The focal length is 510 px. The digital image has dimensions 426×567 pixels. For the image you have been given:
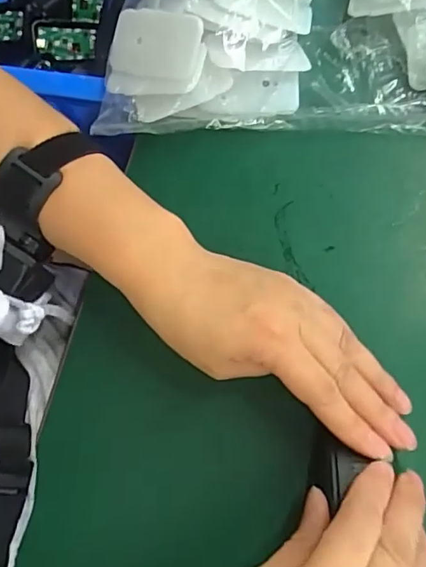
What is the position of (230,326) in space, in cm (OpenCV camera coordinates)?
(0.9, 2.0, 25.5)

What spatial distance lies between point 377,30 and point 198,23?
0.420 ft

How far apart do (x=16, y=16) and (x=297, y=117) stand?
0.30m

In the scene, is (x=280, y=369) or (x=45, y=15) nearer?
(x=280, y=369)

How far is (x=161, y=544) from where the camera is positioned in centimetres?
30.2

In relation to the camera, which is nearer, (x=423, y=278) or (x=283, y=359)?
(x=283, y=359)

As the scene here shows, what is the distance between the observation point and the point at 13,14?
0.45m

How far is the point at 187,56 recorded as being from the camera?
0.31 meters

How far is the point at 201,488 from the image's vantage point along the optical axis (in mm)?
306

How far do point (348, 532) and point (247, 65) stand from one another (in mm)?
255

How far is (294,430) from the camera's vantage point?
0.30m

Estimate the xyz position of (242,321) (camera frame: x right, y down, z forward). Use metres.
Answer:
(0.015, 0.017, 0.254)

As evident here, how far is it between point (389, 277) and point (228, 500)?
0.16 m

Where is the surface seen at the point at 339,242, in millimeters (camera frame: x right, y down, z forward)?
(81, -27, 318)

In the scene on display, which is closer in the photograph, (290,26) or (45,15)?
(290,26)

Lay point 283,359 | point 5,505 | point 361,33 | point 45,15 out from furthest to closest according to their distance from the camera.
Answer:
point 45,15, point 361,33, point 5,505, point 283,359

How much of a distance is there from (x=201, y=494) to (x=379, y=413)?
4.31 inches

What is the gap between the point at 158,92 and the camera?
0.32m

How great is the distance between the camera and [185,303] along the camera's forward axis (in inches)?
10.16

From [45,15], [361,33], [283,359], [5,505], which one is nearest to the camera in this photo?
[283,359]

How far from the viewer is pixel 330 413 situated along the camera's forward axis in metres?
0.26

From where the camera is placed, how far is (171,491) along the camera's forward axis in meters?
0.31

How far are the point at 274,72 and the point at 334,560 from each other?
263 mm
